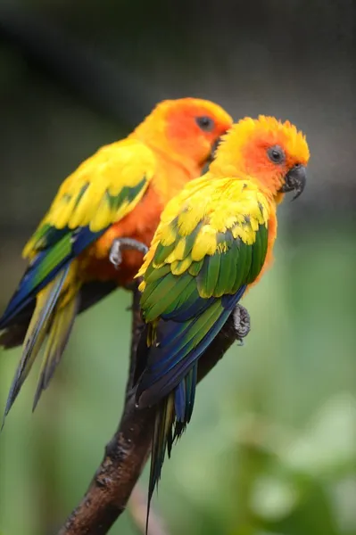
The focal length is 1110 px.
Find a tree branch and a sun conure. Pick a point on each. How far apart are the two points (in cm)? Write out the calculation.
Tree branch: at (135, 438), depth ≈ 75.7 cm
Sun conure: at (211, 263), depth ≈ 70.2 cm
Offset across the image ≈ 12.9 cm
Depth offset = 75.7 - 70.2 = 5.5 cm
Total distance = √(offset across the image² + depth offset²) = √(12.9² + 5.5²) = 14.0 cm
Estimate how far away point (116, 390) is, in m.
1.074
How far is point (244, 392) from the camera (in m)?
1.080
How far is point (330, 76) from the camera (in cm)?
98.0
